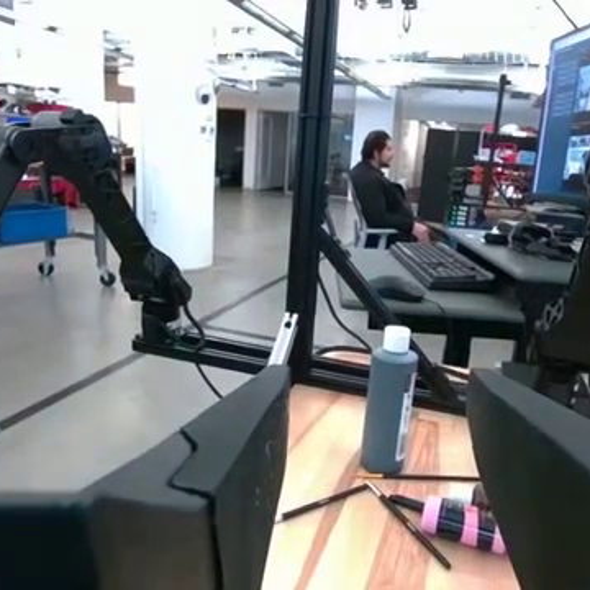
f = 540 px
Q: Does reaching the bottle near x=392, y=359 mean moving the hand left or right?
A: right
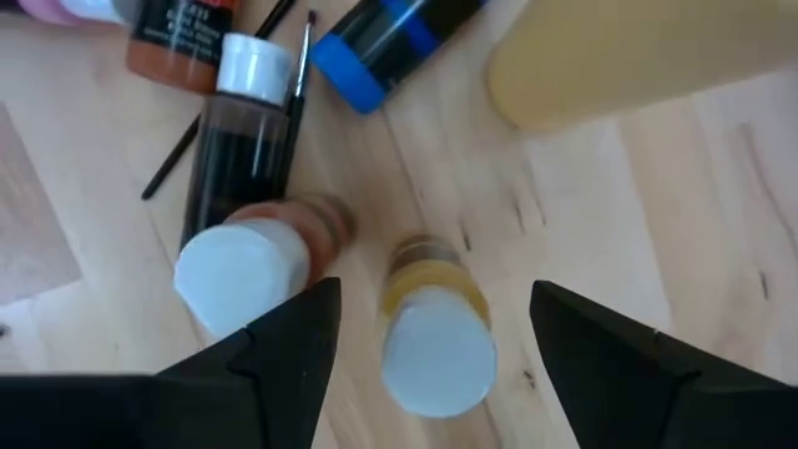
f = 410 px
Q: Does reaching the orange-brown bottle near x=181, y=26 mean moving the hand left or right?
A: left
